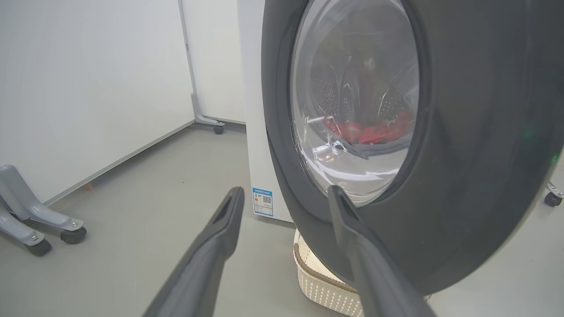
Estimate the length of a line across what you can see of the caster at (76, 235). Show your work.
Real size ≈ 6.5 cm
Opposite edges: (61, 238), (85, 234)
Size in the image = √((85 − 61)² + (238 − 234)²) = 24 px
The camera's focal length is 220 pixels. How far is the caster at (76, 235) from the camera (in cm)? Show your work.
Depth = focal length × real size ÷ size in the image = 220 × 6.5 ÷ 24 = 59.6 cm
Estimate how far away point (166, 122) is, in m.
1.06
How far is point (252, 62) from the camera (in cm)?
47.0
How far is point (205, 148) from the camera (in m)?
1.12
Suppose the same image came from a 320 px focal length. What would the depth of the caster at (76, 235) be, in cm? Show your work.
Depth = focal length × real size ÷ size in the image = 320 × 6.5 ÷ 24 = 86.7 cm
